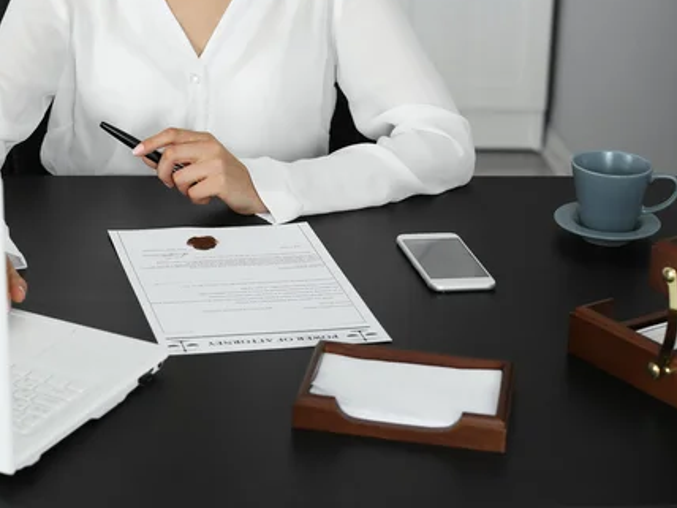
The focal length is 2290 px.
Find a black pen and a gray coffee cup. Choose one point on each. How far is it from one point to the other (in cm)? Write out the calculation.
Black pen: pixel (133, 143), depth: about 240.4 cm
Gray coffee cup: pixel (614, 189), depth: about 224.1 cm
Difference in the image plane: about 47.9 cm
Depth difference = 240.4 - 224.1 = 16.3 cm
Distance = sqrt(difference in the image plane^2 + depth difference^2) = sqrt(47.9^2 + 16.3^2) = 50.6 cm
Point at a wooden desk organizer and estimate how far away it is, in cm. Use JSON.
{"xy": [399, 432], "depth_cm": 184.3}
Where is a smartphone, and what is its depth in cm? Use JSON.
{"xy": [445, 261], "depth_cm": 217.8}
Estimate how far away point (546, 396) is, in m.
1.93
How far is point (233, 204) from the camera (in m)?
2.30
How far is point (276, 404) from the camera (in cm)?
189.6
